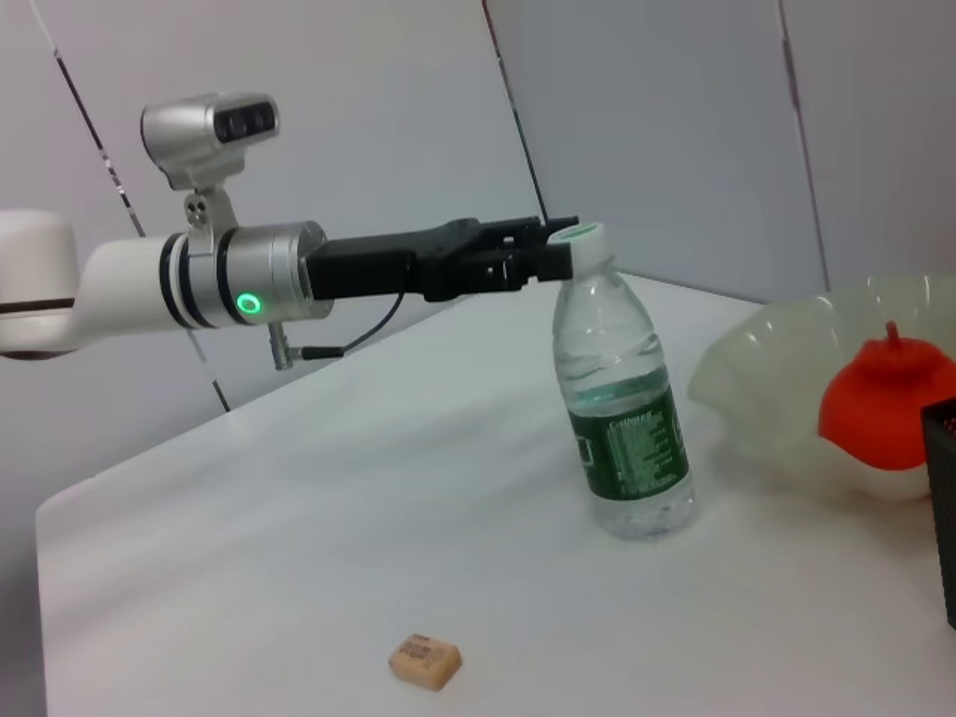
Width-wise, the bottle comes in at 5.9 cm.
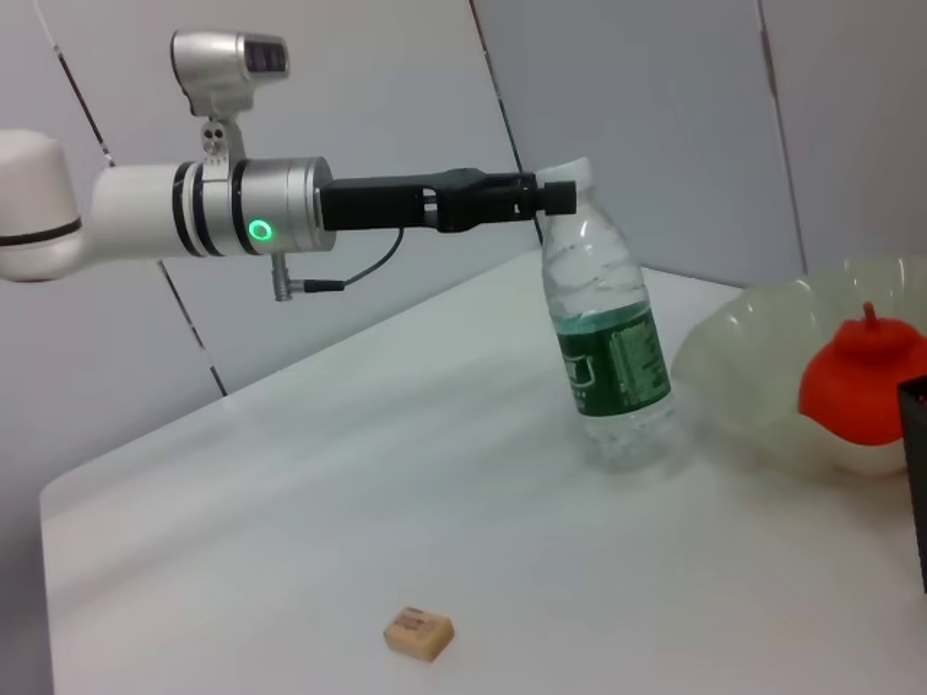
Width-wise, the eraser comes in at 2.4 cm.
